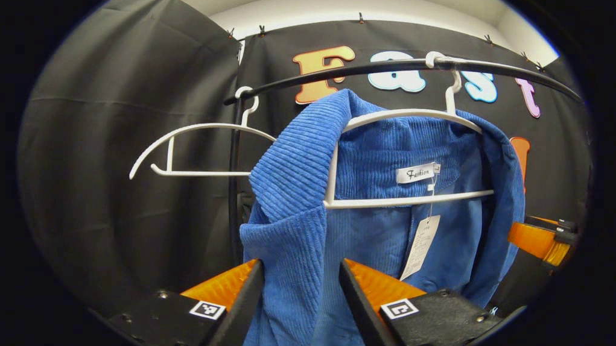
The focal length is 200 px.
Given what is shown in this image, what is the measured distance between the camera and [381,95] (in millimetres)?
660

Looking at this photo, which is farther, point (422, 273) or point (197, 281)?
point (197, 281)

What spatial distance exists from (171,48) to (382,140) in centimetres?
87.8

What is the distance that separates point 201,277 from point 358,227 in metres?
0.82

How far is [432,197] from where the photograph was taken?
160mm

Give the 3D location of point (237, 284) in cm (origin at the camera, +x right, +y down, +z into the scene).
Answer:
(-3.9, 7.3, 8.7)

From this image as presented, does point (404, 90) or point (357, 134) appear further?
point (404, 90)

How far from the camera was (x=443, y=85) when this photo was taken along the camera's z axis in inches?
21.11

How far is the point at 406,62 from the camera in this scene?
18.2cm

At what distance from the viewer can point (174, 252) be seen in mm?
536

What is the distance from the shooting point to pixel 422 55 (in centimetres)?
55.9

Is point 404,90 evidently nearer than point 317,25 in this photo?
Yes

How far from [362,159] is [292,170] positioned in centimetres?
8.1

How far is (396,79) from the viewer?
627 mm

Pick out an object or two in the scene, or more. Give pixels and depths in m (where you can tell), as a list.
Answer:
- empty white hanger (195, 150)
- paper tag (420, 247): 0.177 m
- black rail (377, 67): 0.206 m
- blue ribbed jacket (377, 213): 0.169 m

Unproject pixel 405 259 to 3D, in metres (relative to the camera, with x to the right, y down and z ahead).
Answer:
(0.109, 0.110, 0.175)

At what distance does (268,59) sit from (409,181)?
1022 millimetres

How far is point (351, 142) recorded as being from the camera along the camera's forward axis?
0.524ft
